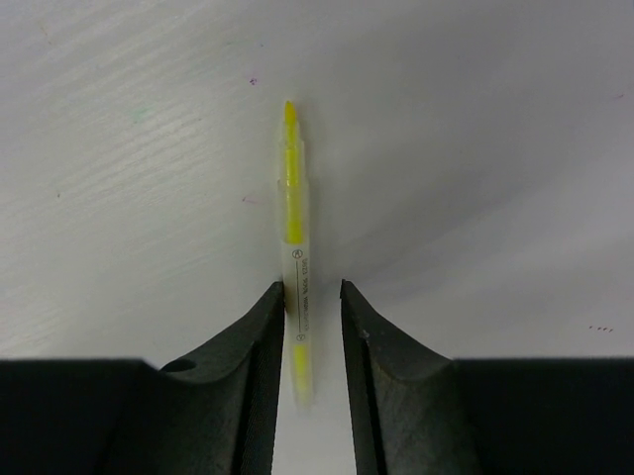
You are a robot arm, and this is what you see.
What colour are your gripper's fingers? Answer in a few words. Black.
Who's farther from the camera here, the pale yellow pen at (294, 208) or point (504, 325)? Comparing the pale yellow pen at (294, 208) with point (504, 325), the object at greater depth is point (504, 325).
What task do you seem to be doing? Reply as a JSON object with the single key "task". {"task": "picking up or placing an object on the surface"}
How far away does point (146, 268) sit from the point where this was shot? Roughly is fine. Point (146, 268) is at a depth of 14 cm.
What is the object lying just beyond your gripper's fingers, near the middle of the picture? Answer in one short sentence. It is a slim pen or marker with printed text on its barrel.
